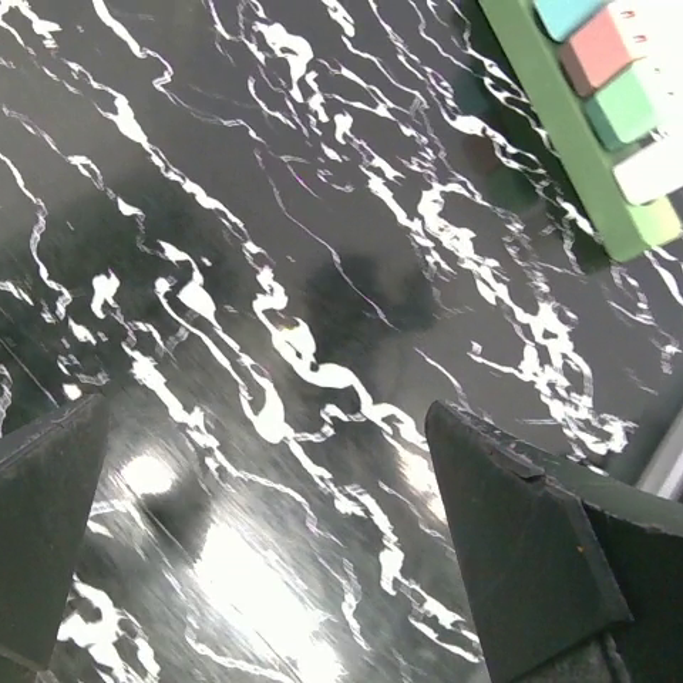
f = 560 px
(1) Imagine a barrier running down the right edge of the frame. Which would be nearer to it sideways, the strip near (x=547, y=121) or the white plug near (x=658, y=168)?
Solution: the white plug
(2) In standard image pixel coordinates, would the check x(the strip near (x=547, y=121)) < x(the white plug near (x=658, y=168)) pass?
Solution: yes
